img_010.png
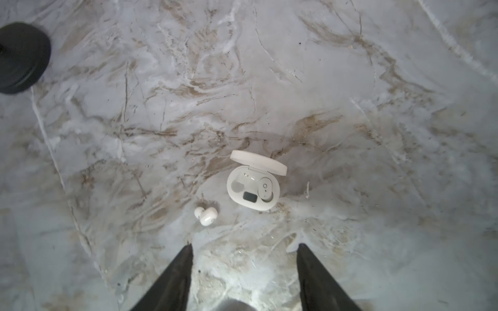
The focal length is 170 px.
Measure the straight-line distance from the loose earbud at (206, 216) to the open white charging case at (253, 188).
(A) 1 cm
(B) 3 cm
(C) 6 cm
(C)
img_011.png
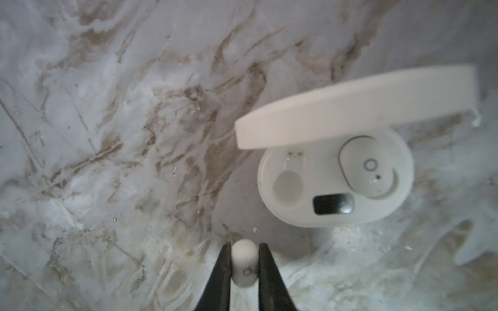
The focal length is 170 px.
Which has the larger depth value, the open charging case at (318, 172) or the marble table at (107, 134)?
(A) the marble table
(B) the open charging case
(A)
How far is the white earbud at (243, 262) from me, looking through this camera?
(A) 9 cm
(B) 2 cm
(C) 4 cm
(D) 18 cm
(A)
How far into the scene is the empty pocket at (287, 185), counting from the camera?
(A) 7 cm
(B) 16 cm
(A)
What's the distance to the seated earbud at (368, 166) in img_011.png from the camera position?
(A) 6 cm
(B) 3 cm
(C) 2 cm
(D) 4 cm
(A)
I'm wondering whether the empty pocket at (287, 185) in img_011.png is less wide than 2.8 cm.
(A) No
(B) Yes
(B)
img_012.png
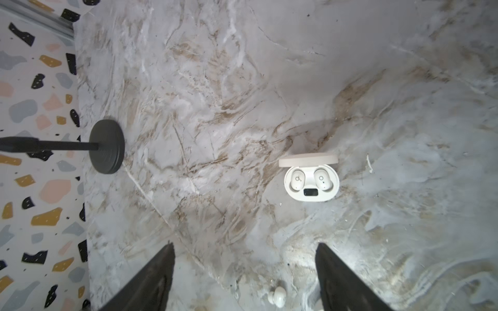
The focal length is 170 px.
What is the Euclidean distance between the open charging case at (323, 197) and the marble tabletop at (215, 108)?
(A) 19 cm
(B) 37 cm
(A)
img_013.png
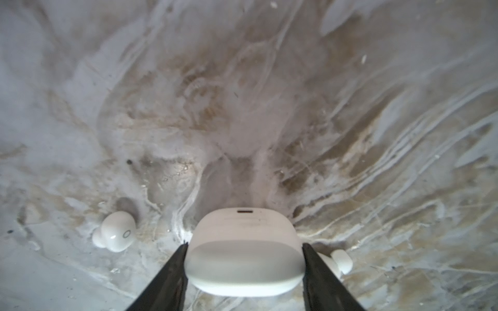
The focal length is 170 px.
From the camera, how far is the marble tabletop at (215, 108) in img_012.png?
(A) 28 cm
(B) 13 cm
(A)
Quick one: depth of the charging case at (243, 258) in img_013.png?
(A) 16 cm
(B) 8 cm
(B)
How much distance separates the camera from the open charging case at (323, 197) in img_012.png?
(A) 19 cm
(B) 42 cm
(A)
